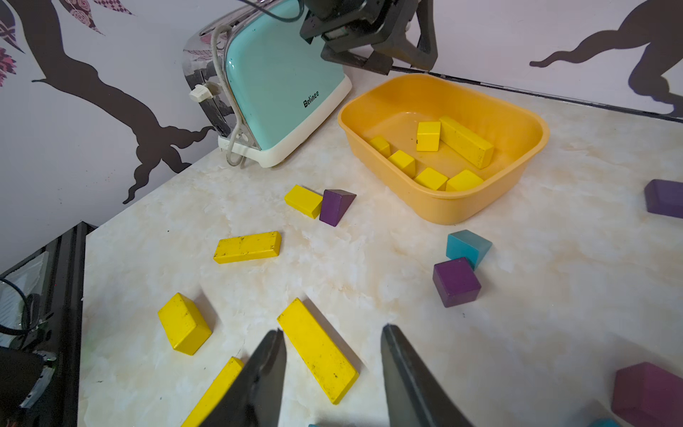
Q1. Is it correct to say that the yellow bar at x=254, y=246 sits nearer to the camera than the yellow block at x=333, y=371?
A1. No

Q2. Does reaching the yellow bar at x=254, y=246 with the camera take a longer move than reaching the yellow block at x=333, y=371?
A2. Yes

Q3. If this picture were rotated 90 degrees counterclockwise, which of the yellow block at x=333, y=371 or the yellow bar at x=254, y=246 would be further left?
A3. The yellow bar

